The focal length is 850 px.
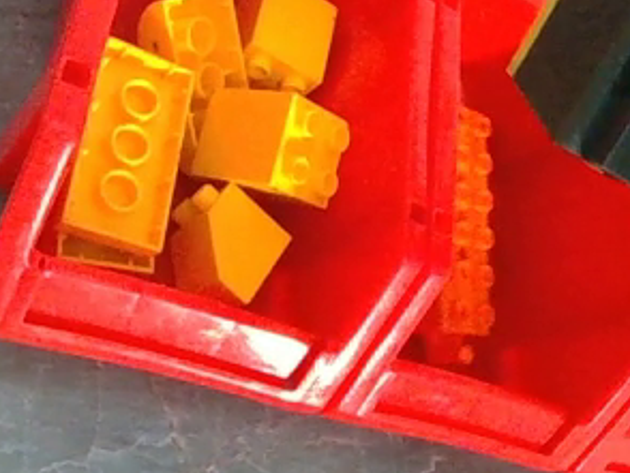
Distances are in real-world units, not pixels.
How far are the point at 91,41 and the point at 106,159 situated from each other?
0.05 metres

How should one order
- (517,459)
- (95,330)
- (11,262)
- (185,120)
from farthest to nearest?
(517,459), (185,120), (95,330), (11,262)

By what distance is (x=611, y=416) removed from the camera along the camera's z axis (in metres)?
0.33

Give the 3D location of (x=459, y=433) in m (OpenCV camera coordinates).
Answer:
(0.053, 0.072, 0.309)

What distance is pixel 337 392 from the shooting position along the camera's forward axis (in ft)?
0.91

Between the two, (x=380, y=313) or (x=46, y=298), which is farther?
(x=380, y=313)

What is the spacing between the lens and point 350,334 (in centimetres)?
26.6

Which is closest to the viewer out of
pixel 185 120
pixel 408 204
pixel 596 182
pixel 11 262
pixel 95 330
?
pixel 11 262

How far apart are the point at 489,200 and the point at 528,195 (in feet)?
0.08

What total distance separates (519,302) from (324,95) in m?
0.13

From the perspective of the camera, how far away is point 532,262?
37.9 cm

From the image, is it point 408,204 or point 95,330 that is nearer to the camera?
point 95,330

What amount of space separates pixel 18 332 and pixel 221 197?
80mm

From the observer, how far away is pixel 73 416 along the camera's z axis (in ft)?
0.86

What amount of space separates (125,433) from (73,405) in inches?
0.77

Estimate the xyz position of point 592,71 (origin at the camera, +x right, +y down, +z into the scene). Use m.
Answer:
(0.075, -0.044, 0.229)

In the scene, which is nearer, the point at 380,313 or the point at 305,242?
the point at 380,313

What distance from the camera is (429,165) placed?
0.896 ft

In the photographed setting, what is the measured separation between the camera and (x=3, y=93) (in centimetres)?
28.1

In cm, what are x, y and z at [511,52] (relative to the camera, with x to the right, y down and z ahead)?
(8.5, -8.0, 37.0)

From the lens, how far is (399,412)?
294 mm

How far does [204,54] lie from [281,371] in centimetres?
11.1

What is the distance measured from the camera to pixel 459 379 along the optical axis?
0.30m
